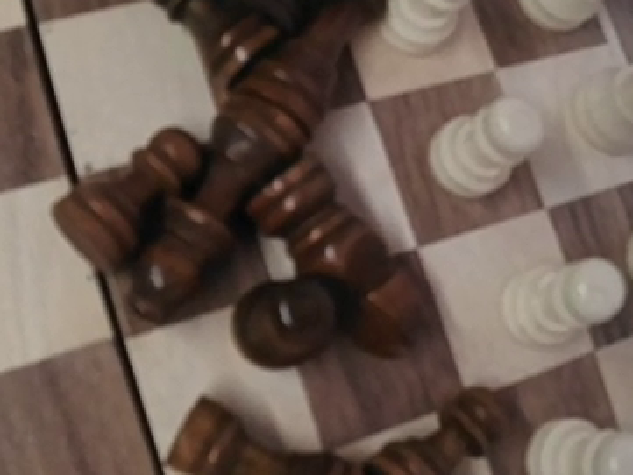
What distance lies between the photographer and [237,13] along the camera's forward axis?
0.517 feet

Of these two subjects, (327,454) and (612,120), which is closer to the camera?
(327,454)

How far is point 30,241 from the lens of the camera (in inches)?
6.10

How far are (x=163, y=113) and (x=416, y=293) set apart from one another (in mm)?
58

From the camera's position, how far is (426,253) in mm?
172

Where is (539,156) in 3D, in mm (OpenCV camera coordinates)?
(46, -17, 182)

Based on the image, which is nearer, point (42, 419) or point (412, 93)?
point (42, 419)

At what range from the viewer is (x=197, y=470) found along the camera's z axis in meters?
0.143

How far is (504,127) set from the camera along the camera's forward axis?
0.497 feet

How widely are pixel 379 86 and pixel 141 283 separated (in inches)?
2.50

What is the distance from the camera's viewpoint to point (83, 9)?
165mm

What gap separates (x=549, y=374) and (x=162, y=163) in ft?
0.281

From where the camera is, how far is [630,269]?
0.181 m

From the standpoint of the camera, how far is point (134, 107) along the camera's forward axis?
0.164 m

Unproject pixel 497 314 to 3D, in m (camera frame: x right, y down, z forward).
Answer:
(0.035, 0.015, 0.173)

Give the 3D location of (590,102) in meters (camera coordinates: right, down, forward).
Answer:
(0.057, -0.028, 0.180)

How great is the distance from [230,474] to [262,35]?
76mm

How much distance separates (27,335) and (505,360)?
0.295ft

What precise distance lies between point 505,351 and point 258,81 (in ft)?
0.232

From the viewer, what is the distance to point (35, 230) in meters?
0.156
